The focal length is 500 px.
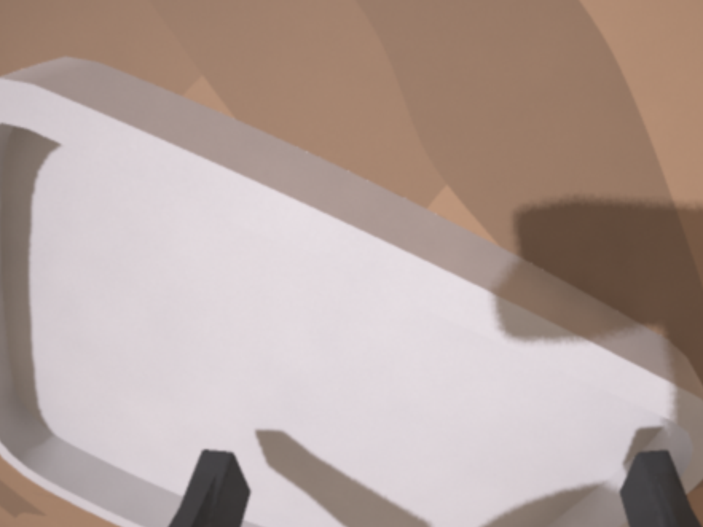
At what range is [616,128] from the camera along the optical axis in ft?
0.243

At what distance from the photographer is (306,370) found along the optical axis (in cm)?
10.6

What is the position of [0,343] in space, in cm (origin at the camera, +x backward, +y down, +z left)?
(-11.5, 1.9, 10.0)

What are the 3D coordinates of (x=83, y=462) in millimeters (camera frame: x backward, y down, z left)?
(-136, 60, 89)

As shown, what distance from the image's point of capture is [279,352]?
0.105 meters

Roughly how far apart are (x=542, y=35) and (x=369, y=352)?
69mm

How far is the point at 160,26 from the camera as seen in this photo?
0.253 ft

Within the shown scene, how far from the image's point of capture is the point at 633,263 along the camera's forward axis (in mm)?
86

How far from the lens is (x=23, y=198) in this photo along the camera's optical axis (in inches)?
3.73

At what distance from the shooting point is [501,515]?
127 mm

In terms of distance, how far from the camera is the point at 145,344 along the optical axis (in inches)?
4.33
